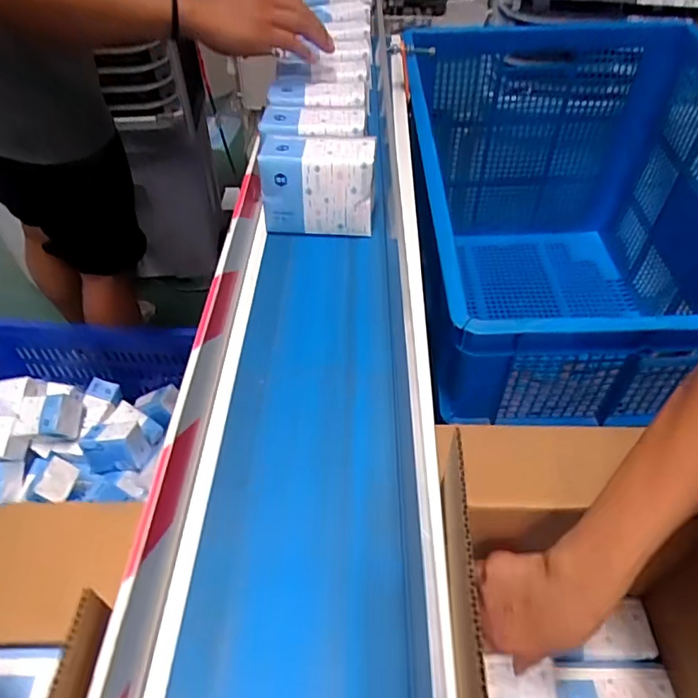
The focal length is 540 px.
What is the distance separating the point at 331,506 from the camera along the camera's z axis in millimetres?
664

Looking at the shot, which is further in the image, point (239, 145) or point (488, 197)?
point (239, 145)

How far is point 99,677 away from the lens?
273 mm

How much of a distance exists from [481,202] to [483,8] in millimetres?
423

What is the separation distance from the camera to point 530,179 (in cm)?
124.7

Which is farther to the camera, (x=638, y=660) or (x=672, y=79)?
(x=672, y=79)

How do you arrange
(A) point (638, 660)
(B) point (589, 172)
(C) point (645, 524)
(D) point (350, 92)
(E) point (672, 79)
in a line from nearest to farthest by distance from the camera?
(C) point (645, 524) < (A) point (638, 660) < (D) point (350, 92) < (E) point (672, 79) < (B) point (589, 172)

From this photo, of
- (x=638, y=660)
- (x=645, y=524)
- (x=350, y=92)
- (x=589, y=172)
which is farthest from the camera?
(x=589, y=172)

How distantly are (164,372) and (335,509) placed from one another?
0.720m

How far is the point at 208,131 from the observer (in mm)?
1973

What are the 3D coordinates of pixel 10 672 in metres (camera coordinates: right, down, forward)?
(-0.234, 0.224, 0.373)

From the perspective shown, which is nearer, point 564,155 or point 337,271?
point 337,271

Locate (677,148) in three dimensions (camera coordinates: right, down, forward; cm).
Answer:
(66.0, -40.2, 108.0)

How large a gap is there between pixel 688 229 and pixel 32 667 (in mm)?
1368

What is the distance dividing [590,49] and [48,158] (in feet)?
3.108

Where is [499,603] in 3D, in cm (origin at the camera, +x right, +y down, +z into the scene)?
(11.8, 20.0, 42.2)

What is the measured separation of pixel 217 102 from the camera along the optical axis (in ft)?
4.950

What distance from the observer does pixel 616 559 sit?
1.240 ft

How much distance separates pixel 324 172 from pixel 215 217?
4.334ft

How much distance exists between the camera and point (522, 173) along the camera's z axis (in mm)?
1231

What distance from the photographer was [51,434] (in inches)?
43.57

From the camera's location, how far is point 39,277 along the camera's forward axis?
1.318 m

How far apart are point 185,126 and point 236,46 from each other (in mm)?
834
